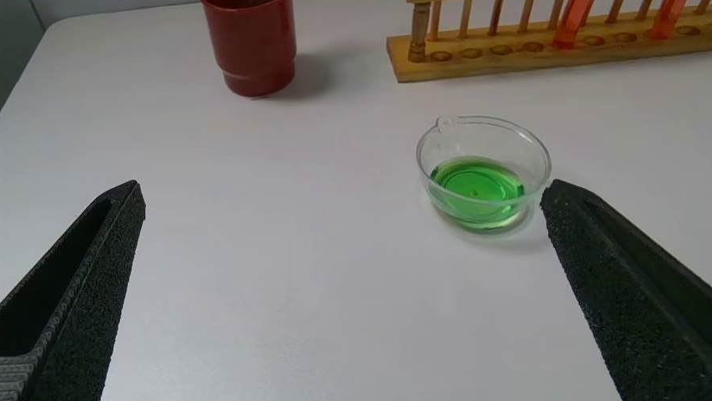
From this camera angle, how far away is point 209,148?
0.429 meters

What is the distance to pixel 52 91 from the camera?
0.494m

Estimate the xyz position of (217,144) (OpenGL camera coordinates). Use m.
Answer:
(-0.119, 0.048, -0.432)

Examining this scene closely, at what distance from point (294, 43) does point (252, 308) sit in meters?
0.258

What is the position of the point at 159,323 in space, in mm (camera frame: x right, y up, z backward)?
(-125, -78, -314)

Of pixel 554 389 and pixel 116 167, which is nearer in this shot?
pixel 554 389

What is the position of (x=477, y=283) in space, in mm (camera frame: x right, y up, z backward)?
(76, -53, -336)

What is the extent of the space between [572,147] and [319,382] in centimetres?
27.6

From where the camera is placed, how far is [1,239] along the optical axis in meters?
0.360

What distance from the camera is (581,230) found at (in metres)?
0.113

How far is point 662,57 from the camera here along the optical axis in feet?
1.677

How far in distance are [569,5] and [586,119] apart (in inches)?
4.53

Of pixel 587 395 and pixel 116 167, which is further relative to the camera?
pixel 116 167

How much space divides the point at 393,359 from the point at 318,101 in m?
0.258

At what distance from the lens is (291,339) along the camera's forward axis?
307 mm

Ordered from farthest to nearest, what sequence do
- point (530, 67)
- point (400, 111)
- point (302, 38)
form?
1. point (302, 38)
2. point (530, 67)
3. point (400, 111)

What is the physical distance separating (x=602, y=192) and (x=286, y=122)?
255 mm

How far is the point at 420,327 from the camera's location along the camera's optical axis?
1.031ft

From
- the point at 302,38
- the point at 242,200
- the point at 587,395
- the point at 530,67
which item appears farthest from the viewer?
the point at 302,38

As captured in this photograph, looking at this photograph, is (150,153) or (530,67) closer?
(150,153)

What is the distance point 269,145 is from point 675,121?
1.092 ft

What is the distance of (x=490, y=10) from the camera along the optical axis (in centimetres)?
57.8

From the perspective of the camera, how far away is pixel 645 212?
1.239ft
